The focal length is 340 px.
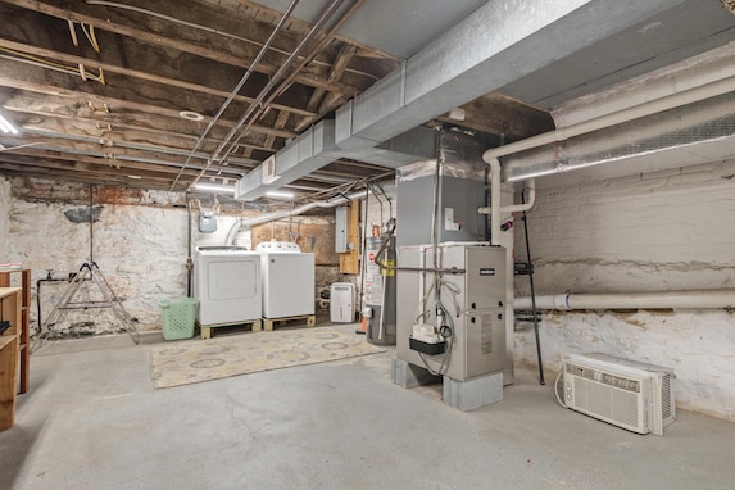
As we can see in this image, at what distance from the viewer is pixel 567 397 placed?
2586mm

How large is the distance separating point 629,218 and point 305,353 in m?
3.69

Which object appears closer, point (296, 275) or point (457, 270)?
point (457, 270)

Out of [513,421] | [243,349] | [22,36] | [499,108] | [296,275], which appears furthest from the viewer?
[296,275]

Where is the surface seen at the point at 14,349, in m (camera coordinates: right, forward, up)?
(-2.43, 2.44, -0.73)

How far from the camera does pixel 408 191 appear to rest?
3.40 meters

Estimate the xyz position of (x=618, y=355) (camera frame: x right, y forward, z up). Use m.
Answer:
(2.32, 3.02, -1.02)

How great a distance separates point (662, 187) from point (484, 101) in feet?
5.66

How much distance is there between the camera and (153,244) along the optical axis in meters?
5.65

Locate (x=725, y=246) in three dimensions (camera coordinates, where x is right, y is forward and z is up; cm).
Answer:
(276, 251, -2)

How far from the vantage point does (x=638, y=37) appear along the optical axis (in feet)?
5.99

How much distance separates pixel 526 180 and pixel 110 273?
5.92 m

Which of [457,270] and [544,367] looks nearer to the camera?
[457,270]

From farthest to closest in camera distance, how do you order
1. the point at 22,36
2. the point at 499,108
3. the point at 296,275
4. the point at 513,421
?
the point at 296,275, the point at 499,108, the point at 513,421, the point at 22,36

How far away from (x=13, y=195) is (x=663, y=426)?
7.56 m

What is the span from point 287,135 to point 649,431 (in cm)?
366

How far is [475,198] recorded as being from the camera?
328 cm

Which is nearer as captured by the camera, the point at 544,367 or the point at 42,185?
the point at 544,367

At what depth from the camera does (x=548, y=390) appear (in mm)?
2975

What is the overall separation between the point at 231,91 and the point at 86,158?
278 centimetres

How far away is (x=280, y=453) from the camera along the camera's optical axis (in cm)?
204

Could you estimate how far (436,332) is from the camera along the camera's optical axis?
107 inches

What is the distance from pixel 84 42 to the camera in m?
2.08
